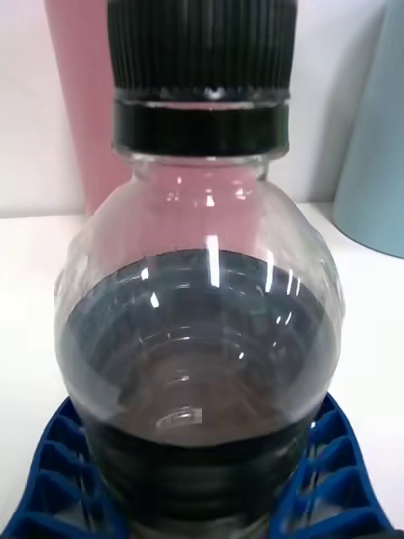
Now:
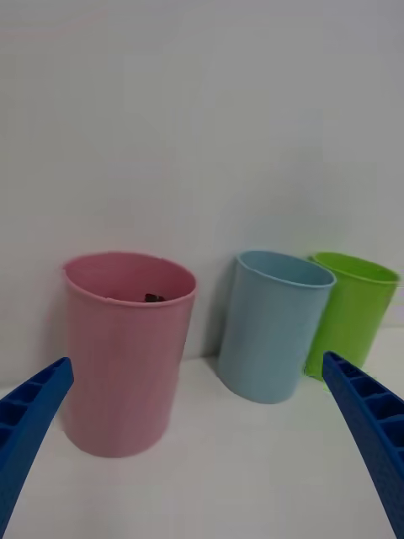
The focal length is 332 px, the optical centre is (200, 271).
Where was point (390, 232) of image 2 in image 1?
out of view
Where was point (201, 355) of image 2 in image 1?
[309, 199]
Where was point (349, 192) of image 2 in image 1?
out of view
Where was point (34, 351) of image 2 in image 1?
[65, 167]
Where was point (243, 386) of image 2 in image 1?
[379, 232]
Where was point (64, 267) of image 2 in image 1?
out of view
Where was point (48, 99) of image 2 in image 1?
out of view
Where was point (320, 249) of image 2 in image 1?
out of view
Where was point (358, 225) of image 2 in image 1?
out of view
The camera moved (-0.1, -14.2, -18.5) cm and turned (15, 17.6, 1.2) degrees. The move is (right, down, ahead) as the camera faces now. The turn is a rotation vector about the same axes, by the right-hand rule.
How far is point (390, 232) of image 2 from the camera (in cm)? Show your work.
Same point in image 1: out of view, so can't triangulate
Depth by eye ≈ 74.5 cm
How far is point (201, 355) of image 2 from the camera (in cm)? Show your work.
Same point in image 1: (309, 199)
Lens distortion: small
Corrected for the turn = (309, 199) rotated by (-15, -17.6, -1.2) degrees = (201, 288)
Disparity in y = 288 - 355 = -67 px
Pixels from centre = 288 - 271 = 17 px
Depth = (focal length * move down - pixels from centre * move ahead) / disparity = (332 * (-14.2) - 17 * (-18.5)) / (-67) = (-4714.4 - (-314.5)) / (-67) = -4399.9 / (-67) = 65.7 cm
